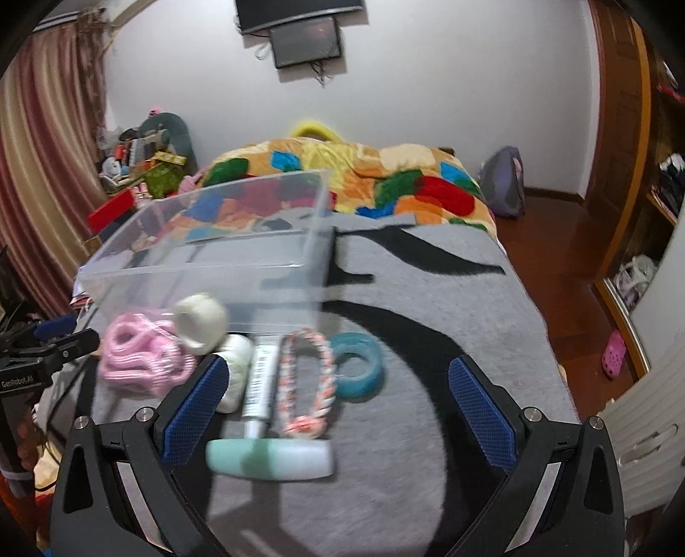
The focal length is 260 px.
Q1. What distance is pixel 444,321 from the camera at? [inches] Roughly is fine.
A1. 7 inches.

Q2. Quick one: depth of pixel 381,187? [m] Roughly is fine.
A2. 0.71 meters.

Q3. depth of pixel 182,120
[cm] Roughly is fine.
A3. 135 centimeters.

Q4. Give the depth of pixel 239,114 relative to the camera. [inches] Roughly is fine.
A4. 55 inches.

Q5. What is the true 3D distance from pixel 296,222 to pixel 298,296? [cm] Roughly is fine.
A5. 16 centimeters.

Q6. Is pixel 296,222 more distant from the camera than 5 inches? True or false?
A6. True.

